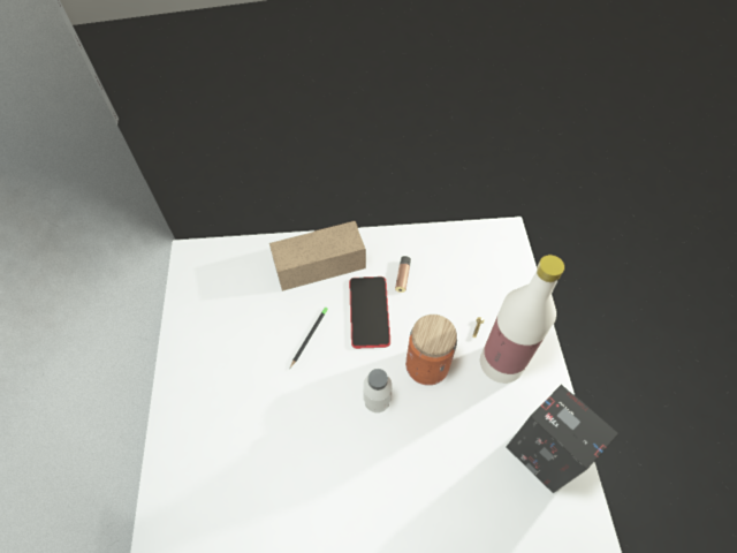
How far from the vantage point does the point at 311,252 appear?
0.972 metres

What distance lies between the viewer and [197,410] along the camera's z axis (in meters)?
0.887

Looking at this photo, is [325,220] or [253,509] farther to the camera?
[325,220]

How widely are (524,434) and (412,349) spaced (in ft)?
0.655

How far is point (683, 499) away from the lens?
1576 millimetres

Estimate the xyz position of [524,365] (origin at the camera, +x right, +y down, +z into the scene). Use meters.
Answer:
(0.247, 0.141, 0.859)

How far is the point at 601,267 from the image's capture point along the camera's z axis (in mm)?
2007

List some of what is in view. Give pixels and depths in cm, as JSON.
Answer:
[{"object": "battery", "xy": [403, 274], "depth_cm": 100.3}, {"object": "bottle", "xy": [522, 324], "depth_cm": 75.0}, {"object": "box", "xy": [561, 439], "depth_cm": 70.9}]

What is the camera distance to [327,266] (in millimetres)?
987

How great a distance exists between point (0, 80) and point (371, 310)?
626mm

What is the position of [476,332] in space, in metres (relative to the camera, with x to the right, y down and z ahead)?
(0.188, 0.098, 0.951)

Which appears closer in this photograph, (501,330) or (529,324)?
(529,324)

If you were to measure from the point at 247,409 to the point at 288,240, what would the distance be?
11.99 inches

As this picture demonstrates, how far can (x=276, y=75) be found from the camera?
2.597 meters

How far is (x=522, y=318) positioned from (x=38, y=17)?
27.64 inches

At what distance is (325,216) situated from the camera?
2138 mm

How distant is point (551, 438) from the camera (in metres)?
0.715
